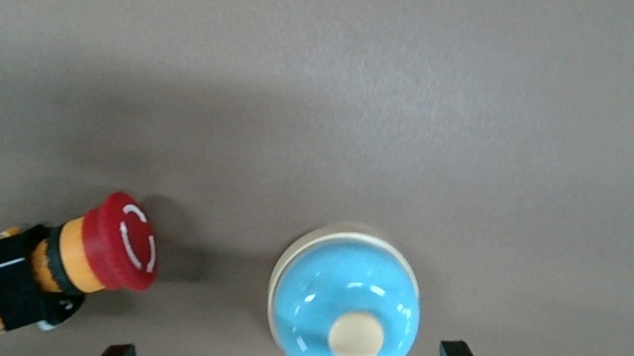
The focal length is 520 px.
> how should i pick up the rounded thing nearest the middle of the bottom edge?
grip it gently around its outer rim and avoid pressing down on the knob on top.
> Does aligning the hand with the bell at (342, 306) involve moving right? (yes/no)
Yes
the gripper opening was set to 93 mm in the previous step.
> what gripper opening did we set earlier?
it was set to 93 mm.
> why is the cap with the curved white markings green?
it isn't green, that cap is red.
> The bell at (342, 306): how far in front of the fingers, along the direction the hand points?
2.5 centimeters
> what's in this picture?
a red push button with a yellow-orange and black body lies on a plain greyish surface to the left of a shiny light blue dome with a cream rim and knob, with dark gripper tips at the bottom edge.
